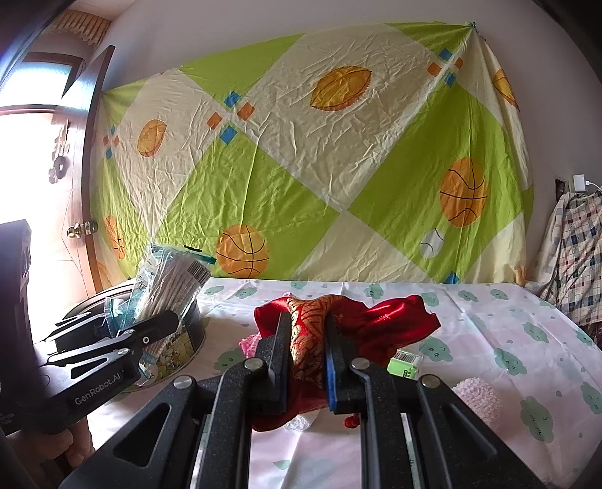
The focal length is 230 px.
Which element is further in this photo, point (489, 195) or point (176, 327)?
point (489, 195)

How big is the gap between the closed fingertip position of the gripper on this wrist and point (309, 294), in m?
0.364

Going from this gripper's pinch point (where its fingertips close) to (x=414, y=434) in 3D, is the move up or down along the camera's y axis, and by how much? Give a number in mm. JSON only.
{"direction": "down", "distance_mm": 20}

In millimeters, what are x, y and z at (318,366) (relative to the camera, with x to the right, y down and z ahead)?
(6, 43, 86)

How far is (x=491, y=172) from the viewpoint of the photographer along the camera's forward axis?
0.383 metres

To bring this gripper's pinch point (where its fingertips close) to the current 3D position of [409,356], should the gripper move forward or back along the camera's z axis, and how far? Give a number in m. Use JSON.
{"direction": "forward", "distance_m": 0.063}

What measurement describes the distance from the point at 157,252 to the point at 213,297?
1.136 ft

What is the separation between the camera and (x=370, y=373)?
69 mm

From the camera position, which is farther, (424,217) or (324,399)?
(424,217)

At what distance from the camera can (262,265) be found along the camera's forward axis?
0.573 m

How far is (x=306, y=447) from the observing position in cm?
14.7

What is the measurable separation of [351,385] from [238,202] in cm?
51.7

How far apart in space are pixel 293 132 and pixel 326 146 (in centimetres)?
8.1

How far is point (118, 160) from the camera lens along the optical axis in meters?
0.571

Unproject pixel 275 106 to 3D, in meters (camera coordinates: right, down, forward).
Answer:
(-0.066, -0.353, 0.448)

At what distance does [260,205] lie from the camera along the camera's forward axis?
51.5 cm

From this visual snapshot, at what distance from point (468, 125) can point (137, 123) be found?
96.8 cm

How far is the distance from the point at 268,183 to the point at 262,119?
0.529 ft

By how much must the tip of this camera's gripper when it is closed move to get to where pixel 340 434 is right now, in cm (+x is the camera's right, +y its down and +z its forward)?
(3.1, 11.9, 3.0)

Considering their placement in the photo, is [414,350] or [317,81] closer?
[414,350]

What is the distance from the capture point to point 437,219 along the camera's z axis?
45.8 centimetres

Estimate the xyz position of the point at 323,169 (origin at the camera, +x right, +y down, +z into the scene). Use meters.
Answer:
(0.042, -0.193, 0.470)

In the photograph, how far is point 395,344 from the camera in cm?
11.3

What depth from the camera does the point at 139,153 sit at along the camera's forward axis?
54.7 centimetres

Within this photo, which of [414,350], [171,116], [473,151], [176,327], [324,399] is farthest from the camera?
[171,116]

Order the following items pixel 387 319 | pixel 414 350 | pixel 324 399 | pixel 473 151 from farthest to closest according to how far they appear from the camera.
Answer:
1. pixel 473 151
2. pixel 414 350
3. pixel 387 319
4. pixel 324 399

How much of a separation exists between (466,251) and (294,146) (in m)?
0.469
